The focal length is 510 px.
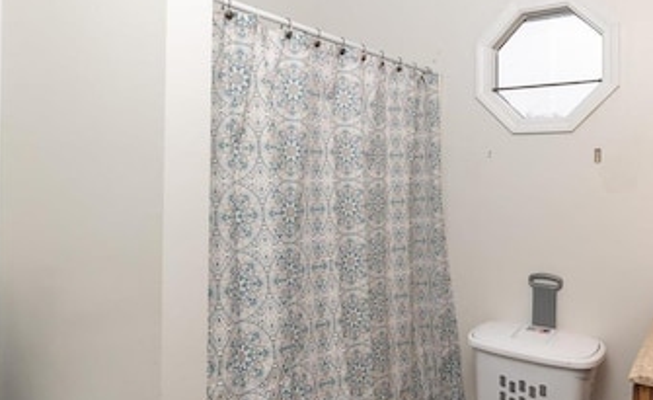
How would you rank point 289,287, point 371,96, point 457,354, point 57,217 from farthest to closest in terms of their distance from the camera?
point 457,354 → point 371,96 → point 289,287 → point 57,217

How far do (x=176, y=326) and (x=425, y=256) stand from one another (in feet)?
4.60

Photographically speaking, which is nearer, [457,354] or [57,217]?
[57,217]

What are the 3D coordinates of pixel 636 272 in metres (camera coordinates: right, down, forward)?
(1.25, 0.29, 1.98)

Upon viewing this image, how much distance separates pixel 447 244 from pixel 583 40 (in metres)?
1.10

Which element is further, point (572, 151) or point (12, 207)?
point (572, 151)

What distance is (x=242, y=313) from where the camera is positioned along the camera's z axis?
5.02ft

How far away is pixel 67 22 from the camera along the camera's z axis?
1411mm

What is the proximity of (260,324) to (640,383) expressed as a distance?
3.34ft

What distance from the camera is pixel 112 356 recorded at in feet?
4.24

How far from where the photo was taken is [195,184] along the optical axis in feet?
4.09

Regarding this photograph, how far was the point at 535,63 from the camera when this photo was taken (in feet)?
7.48

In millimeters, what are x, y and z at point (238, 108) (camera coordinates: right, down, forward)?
(-255, -271, 1528)

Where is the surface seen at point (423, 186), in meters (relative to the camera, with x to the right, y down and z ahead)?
(0.46, -0.06, 2.36)

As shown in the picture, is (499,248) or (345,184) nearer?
(345,184)

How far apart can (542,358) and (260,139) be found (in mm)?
1326

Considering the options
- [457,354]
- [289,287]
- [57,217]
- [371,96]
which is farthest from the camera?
[457,354]

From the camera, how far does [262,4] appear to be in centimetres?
261

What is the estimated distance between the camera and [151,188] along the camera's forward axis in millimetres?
1191

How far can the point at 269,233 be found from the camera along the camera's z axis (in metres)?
1.59

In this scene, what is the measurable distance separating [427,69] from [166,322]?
174 cm

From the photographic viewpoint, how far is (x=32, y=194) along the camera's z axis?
1.52m

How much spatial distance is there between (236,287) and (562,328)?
1.46 metres
